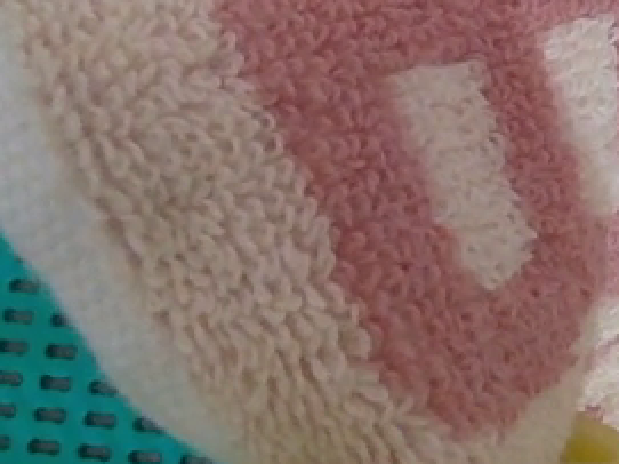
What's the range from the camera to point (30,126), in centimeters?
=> 7.1 cm
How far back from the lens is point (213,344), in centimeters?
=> 7.2 cm
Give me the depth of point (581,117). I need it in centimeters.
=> 8.6 cm
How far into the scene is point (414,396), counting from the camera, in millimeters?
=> 73 mm
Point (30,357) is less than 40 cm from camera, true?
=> yes
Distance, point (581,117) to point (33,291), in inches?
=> 9.1 in
